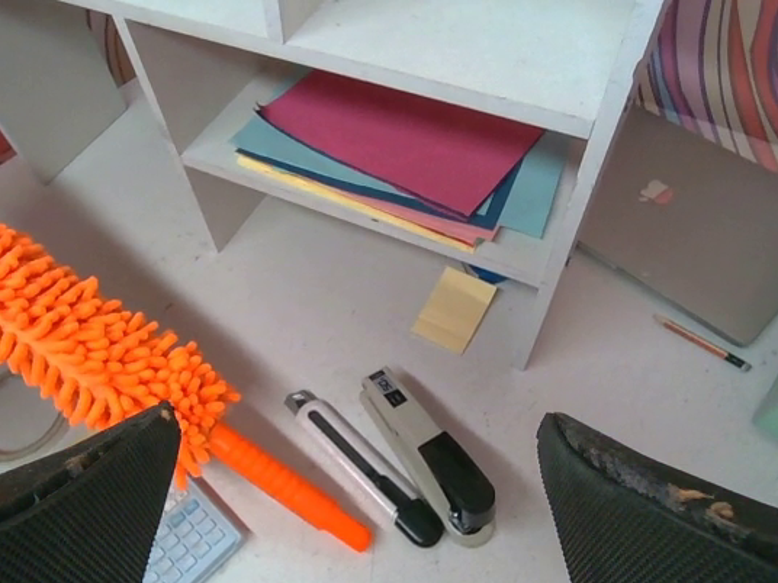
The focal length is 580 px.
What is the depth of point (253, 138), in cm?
46.1
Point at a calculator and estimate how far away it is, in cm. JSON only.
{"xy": [196, 537], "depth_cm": 42.0}
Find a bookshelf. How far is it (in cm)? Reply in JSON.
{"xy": [547, 64], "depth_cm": 30.9}
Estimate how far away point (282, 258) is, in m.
0.573
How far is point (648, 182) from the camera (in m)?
0.583
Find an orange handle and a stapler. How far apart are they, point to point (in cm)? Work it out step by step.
Orange handle: pixel (231, 448), depth ≈ 40.9 cm
Stapler: pixel (444, 472), depth ≈ 39.5 cm
Gap across the image ≈ 15.0 cm
Depth gap = 40.9 − 39.5 = 1.4 cm
Total distance = √(gap across the image² + depth gap²) = √(15.0² + 1.4²) = 15.1 cm
